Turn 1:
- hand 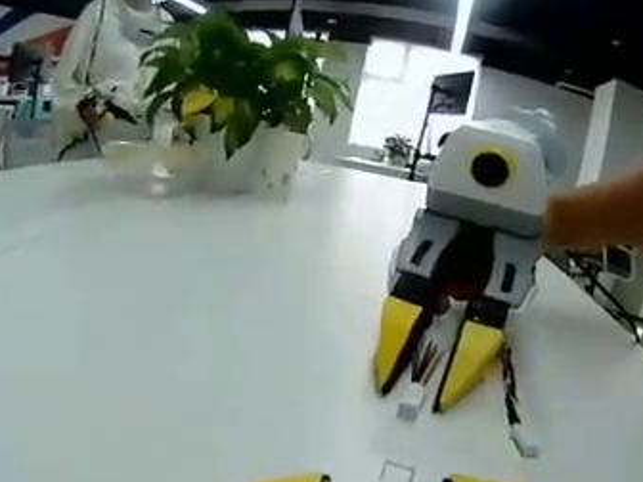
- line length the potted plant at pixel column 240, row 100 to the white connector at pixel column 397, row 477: 581 mm
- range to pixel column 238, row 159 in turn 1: 663 mm
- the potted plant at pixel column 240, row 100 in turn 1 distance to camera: 592 mm
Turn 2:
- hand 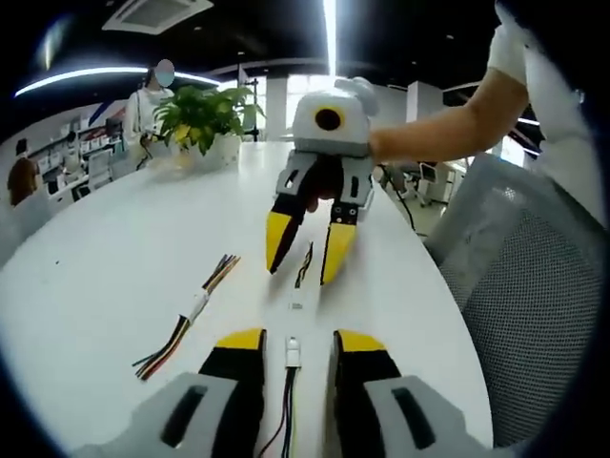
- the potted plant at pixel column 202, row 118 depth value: 481 mm
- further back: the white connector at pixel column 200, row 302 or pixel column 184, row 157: pixel column 184, row 157
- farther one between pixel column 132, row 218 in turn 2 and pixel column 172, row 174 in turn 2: pixel column 172, row 174 in turn 2
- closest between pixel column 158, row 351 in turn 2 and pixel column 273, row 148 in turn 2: pixel column 158, row 351 in turn 2
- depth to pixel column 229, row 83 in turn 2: 4302 mm
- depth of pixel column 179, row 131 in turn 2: 449 mm
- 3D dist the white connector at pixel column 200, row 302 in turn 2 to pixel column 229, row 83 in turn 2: 6508 mm
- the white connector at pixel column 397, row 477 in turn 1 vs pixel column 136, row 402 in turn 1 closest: the white connector at pixel column 397, row 477 in turn 1
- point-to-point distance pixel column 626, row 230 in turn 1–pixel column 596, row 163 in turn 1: 5105 mm
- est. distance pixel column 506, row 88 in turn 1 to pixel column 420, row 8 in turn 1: 1700 mm
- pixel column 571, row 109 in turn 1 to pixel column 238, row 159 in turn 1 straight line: 5776 mm
